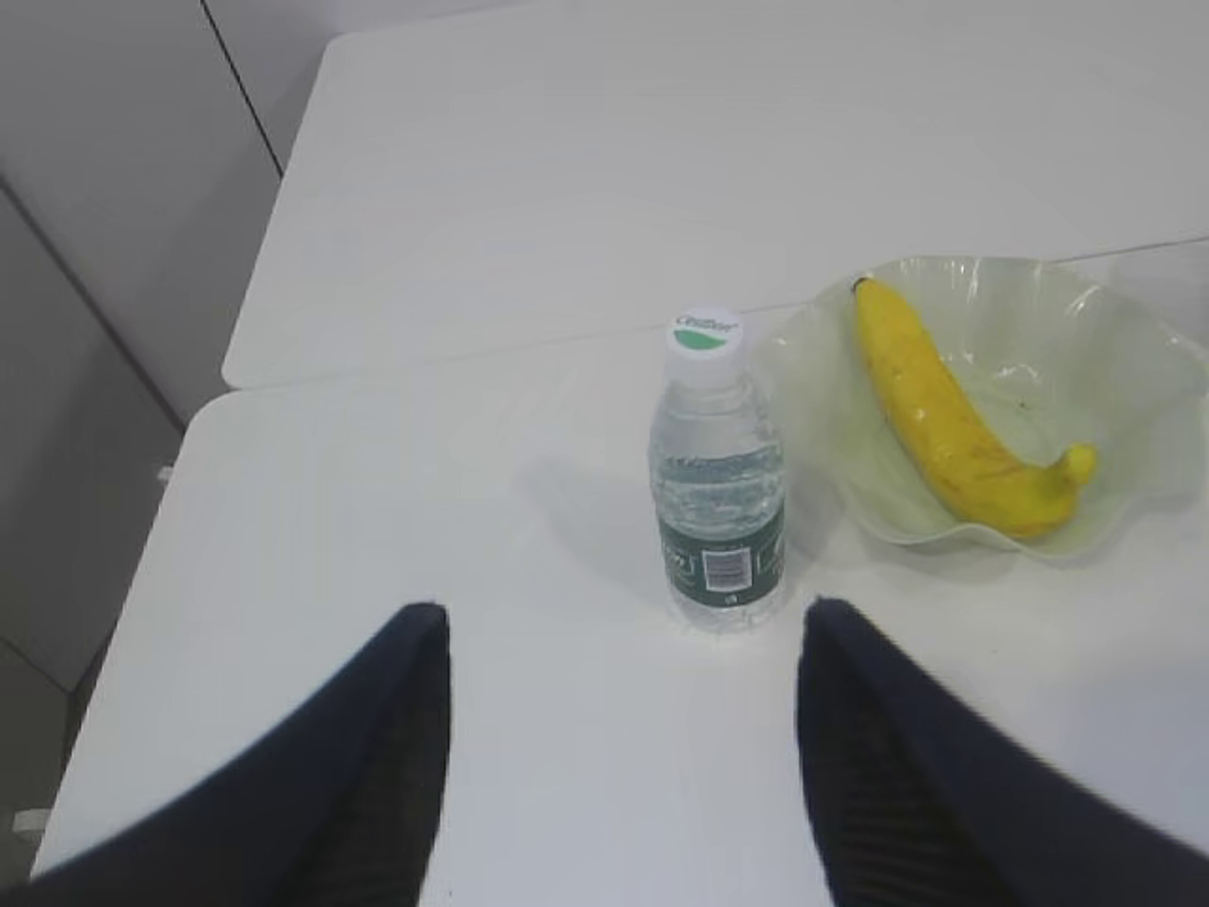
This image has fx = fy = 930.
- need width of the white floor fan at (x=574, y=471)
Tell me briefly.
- I don't see any white floor fan in this image.
